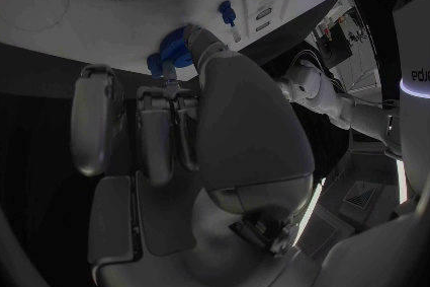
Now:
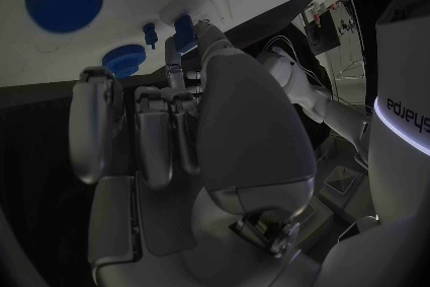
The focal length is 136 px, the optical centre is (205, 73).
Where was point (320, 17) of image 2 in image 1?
[330, 30]
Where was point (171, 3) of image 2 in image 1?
out of view
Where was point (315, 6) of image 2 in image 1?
[325, 20]
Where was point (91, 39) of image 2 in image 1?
out of view
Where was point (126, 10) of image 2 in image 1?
out of view
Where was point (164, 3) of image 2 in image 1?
out of view
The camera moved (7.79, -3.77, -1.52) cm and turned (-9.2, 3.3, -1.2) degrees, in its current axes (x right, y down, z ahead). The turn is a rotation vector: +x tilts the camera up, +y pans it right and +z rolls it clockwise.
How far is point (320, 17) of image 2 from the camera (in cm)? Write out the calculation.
Match in image 1: (330, 30)
Lens distortion: too large to triangulate
Estimated depth ~ 104.2 cm
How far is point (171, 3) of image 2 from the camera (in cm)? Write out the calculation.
Match in image 1: out of view, so can't triangulate
Estimated depth ~ 11.7 cm
